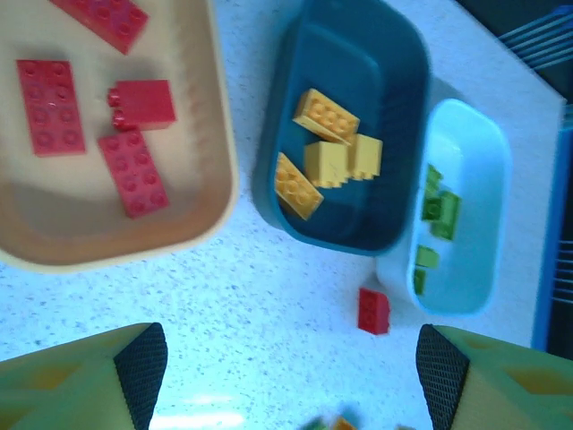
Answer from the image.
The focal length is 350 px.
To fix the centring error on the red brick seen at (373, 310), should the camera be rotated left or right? right
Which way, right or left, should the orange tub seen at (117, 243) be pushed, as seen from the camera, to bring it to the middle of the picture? right
